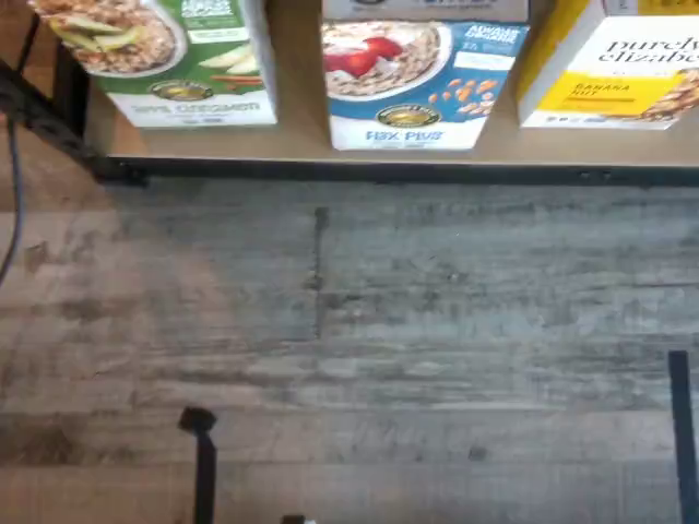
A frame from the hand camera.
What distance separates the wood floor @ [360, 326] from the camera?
Approx. 64.6 cm.
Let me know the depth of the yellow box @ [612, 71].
Approx. 46.3 cm.
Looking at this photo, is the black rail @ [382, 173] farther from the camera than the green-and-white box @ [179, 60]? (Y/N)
Y.
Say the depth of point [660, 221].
Approx. 65.7 cm.
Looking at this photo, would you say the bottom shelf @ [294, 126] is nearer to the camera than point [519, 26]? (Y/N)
N.
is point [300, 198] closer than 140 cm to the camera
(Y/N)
Y.
